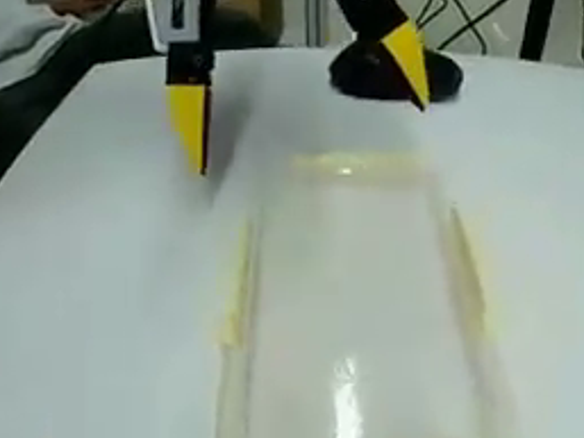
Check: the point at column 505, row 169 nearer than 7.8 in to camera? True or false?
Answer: False
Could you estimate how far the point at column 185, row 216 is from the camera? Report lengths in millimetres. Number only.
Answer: 263
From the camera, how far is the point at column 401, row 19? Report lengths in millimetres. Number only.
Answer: 224
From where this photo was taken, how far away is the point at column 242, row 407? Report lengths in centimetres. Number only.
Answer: 17.8
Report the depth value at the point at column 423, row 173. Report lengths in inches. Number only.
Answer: 10.9
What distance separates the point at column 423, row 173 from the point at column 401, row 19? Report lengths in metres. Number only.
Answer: 0.095
